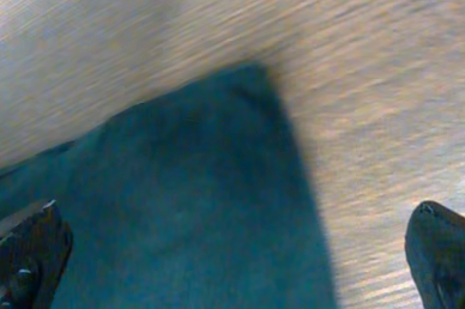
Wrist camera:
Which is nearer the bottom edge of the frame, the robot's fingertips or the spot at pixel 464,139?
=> the robot's fingertips
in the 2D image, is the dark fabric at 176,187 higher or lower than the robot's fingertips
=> higher
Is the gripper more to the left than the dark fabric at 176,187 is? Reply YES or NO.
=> NO
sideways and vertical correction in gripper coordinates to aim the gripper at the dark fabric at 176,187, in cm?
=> left by 3; down by 5
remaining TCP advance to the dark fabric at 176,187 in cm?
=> 9
